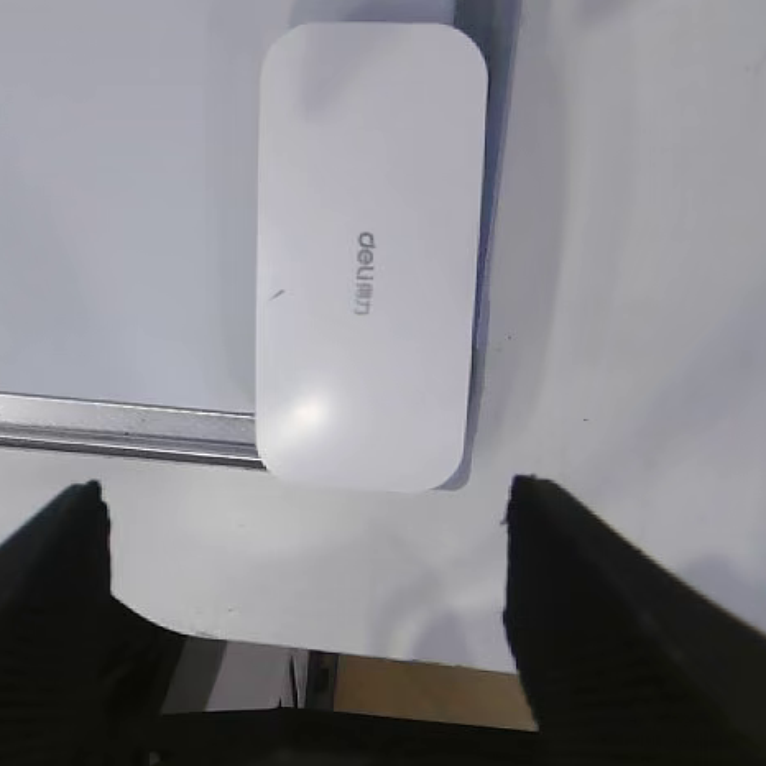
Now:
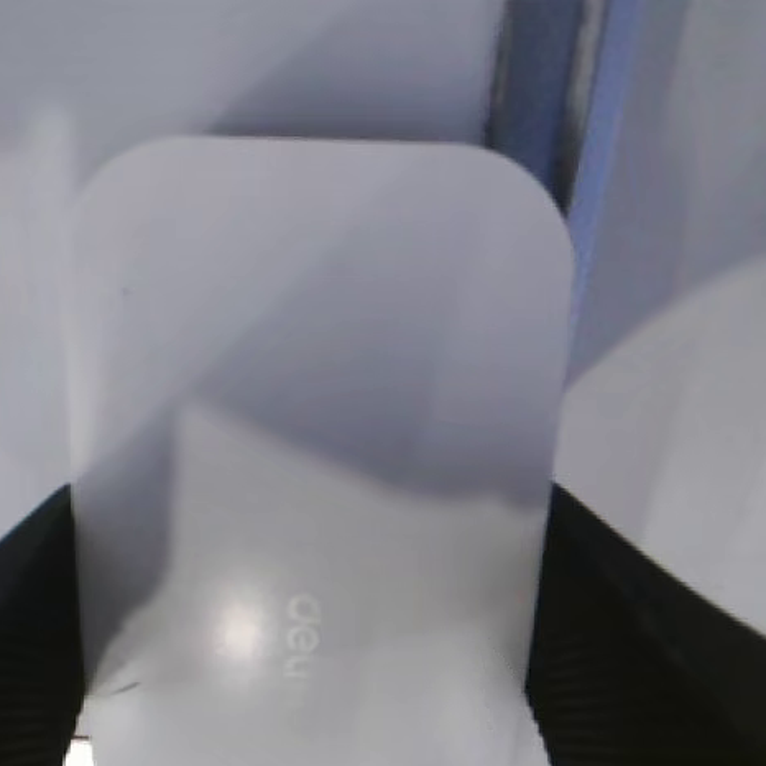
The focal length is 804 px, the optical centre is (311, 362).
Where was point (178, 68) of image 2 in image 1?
[302, 20]
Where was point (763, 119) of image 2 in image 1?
[599, 46]
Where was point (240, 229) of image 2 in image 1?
[339, 61]
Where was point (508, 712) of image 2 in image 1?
[466, 303]
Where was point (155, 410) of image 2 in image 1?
[298, 144]
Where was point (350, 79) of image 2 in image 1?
[387, 23]
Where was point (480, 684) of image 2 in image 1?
[452, 287]
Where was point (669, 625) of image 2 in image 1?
on the gripper
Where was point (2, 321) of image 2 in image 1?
[201, 158]
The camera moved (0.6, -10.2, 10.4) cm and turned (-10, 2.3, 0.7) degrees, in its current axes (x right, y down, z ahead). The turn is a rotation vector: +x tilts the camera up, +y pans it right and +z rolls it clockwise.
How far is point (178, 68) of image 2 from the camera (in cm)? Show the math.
In image 1: (302, 20)
Lens distortion: small
Corrected for the turn = (302, 20) rotated by (10, -2.3, -0.7) degrees = (262, -161)
Parallax in y = -161 − 68 = -229 px
Pixels from centre = -161 − 362 = -523 px
Depth = (focal length × move down − pixels from centre × move ahead) / parallax = (804 × (-10.2) − (-523) × 10.4) / (-229) = (-8200.8 − (-5439.2)) / (-229) = -2761.6 / (-229) = 12.1 cm
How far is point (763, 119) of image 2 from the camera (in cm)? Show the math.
In image 1: (599, 46)
Lens distortion: small
Corrected for the turn = (599, 46) rotated by (10, -2.3, -0.7) degrees = (582, -128)
Parallax in y = -128 − 119 = -247 px
Pixels from centre = -128 − 362 = -490 px
Depth = (focal length × move down − pixels from centre × move ahead) / parallax = (804 × (-10.2) − (-490) × 10.4) / (-247) = (-8200.8 − (-5096)) / (-247) = -3104.8 / (-247) = 12.6 cm
